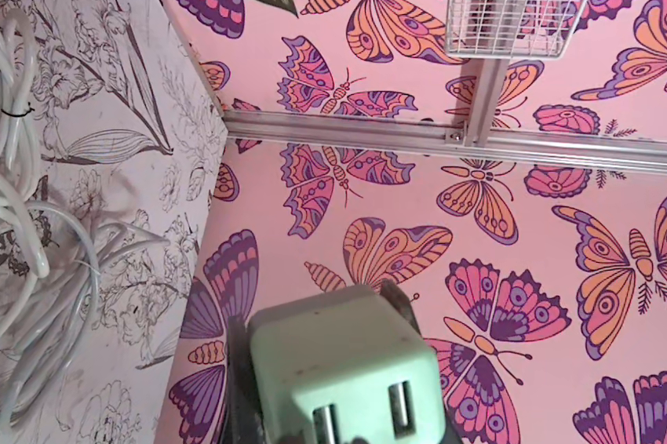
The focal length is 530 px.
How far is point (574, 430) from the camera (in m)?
0.670
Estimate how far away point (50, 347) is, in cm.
42.3
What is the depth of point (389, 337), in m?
0.129
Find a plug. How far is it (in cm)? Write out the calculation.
Position in the image: (346, 365)
Edges: (259, 397), (437, 364)
Apparent size = √((437 − 259)² + (397 − 364)²) = 181 px
Physical size ≈ 4.2 cm
Depth = focal length × physical size ÷ apparent size = 530 × 4.2 ÷ 181 = 12.3 cm
